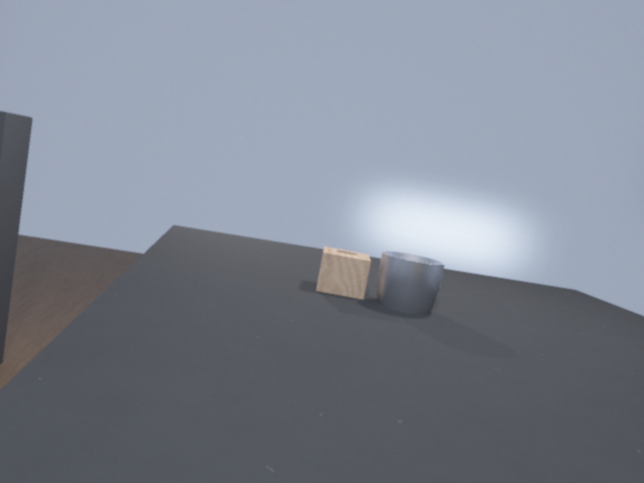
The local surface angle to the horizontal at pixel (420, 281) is 88 degrees.
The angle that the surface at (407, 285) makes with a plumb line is 4 degrees.
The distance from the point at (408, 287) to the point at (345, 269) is 104 millimeters.
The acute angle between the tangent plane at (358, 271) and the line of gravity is 0 degrees.
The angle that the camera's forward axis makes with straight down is 84 degrees.
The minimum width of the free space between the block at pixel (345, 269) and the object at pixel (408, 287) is 15 millimeters.
